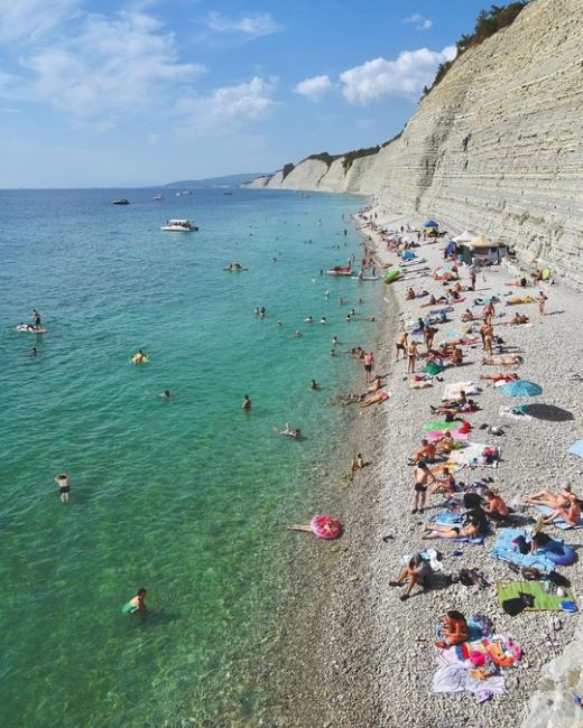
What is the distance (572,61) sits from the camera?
3231 cm

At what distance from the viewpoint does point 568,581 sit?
1120 centimetres

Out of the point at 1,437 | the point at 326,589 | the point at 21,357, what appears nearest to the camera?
the point at 326,589

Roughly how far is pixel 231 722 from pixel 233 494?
771cm

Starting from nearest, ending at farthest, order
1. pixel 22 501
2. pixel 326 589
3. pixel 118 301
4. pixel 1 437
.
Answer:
pixel 326 589
pixel 22 501
pixel 1 437
pixel 118 301

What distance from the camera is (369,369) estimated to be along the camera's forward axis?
1008 inches

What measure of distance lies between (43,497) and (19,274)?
162ft

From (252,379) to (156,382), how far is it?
4.98 m

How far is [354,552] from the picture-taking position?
14.3m

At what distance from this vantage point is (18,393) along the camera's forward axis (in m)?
25.9

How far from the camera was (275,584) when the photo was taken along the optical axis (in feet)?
44.5

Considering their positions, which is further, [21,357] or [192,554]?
[21,357]

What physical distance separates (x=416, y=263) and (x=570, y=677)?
4311 centimetres

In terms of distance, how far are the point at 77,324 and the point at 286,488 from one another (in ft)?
87.7

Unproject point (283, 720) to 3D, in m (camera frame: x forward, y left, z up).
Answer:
(10.12, 0.16, -6.90)

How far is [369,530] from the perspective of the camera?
15.0 m

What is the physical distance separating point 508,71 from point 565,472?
43.4m

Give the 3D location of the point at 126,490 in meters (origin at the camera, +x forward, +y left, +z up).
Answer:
(17.72, 5.59, -4.27)

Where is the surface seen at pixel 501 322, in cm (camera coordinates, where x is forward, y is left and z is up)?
(2909, -1168, 234)

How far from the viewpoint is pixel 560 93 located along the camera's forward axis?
33250mm

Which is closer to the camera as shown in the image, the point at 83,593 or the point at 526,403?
the point at 83,593

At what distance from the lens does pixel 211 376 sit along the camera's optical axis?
91.1ft

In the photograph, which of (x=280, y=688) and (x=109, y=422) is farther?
(x=109, y=422)
